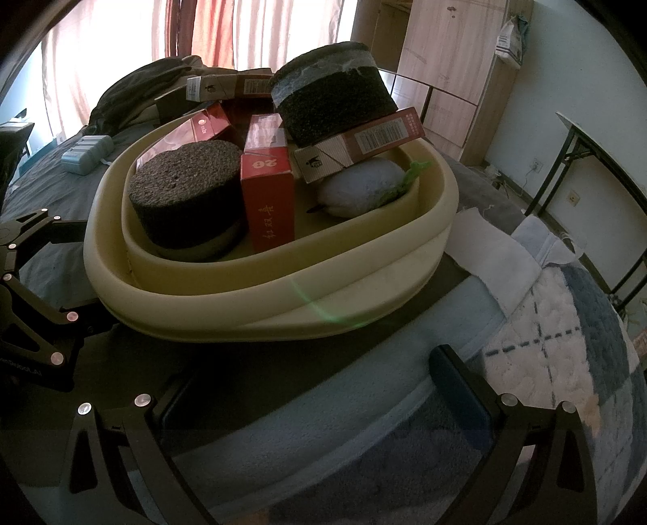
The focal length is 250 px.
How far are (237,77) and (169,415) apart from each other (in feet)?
0.732

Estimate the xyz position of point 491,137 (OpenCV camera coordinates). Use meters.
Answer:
(1.232, -1.026, 1.359)

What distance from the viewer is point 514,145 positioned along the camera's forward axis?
127.4cm

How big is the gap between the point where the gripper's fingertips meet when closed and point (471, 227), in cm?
13.3

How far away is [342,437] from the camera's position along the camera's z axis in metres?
0.080

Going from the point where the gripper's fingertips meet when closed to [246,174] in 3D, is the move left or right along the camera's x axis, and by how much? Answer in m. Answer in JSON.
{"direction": "left", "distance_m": 0.037}

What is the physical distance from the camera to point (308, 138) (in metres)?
0.122

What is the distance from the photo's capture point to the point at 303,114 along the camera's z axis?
11.4cm

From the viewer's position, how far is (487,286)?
13.1 centimetres

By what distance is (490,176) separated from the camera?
4.692 feet

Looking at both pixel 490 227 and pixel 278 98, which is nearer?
pixel 278 98

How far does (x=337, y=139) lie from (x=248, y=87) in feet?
0.381

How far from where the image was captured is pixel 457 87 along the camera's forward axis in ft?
3.597

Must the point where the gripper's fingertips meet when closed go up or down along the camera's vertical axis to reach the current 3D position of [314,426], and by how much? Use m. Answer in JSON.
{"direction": "down", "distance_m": 0.021}

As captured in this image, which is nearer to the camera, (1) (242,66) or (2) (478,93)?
(2) (478,93)

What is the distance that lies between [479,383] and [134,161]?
25.9cm

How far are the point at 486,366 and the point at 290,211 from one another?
0.124 meters

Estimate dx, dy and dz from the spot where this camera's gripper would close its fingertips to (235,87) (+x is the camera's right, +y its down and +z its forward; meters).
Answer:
(-0.074, -0.187, 0.021)

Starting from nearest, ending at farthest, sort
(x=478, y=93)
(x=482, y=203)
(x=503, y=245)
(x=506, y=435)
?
(x=506, y=435) → (x=503, y=245) → (x=482, y=203) → (x=478, y=93)

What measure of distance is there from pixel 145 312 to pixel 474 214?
0.216 metres

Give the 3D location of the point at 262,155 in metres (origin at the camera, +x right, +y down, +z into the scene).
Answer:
(-0.031, -0.058, 0.109)

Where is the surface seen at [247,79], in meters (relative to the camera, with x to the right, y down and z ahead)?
(-0.065, -0.160, 0.151)

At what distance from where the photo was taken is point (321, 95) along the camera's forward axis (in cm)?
10.4

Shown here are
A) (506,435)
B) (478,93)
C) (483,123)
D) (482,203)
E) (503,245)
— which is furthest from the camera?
(483,123)

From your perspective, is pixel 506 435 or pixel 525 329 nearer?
pixel 506 435

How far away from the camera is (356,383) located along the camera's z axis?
94mm

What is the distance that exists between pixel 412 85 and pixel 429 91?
0.160m
